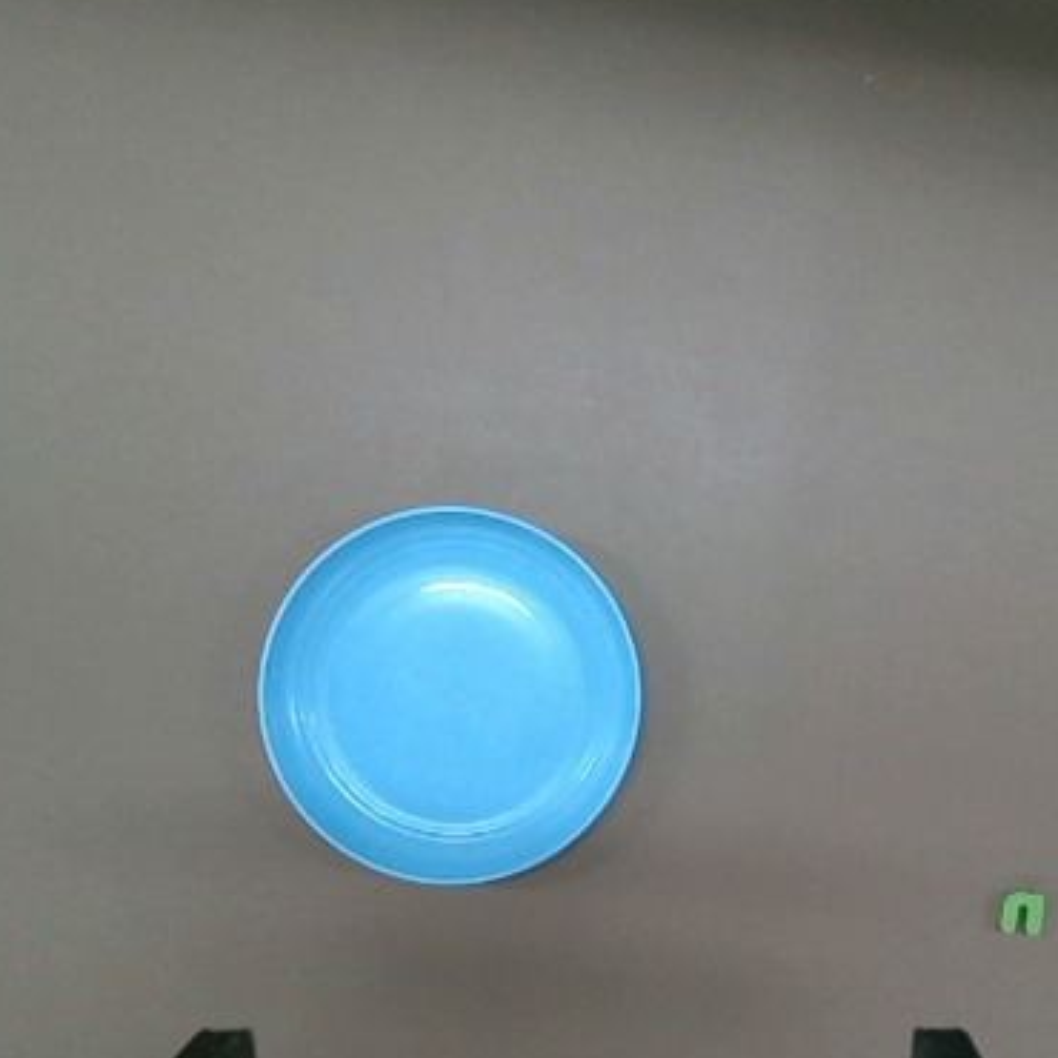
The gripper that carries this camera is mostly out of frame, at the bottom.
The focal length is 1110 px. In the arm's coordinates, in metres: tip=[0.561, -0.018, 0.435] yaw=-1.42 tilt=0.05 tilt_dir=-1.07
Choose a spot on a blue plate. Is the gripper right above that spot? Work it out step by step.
Blue plate: at (450, 661)
Spot straight below the gripper: (602, 693)
Error right in the image ~ -0.081 m
Error up in the image ~ 0.017 m
Image right, in the arm's axes = (cos(yaw), sin(yaw)) = (cos(-1.42), sin(-1.42)) = (0.150, -0.989)
Image up, in the arm's axes = (-sin(yaw), cos(yaw)) = (0.989, 0.150)
Move = error right * image right + error up * image up = -0.081 * (0.150, -0.989) + 0.017 * (0.989, 0.150) = (0.005, 0.083) m
New position = tip + move = (0.561, -0.018) + (0.005, 0.083) = (0.566, 0.065) m
Length of the move = sqrt(0.005**2 + 0.083**2) = 0.083 m
Lined up (within 0.02 m)? 0.083 >= 0.02, so no
